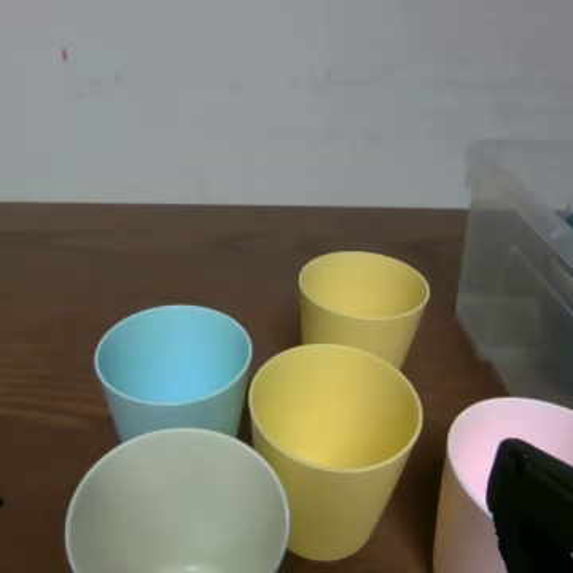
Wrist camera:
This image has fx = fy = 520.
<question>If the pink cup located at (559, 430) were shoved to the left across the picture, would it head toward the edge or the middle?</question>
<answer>The middle.</answer>
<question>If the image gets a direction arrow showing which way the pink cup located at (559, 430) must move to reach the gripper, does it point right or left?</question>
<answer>Left.</answer>
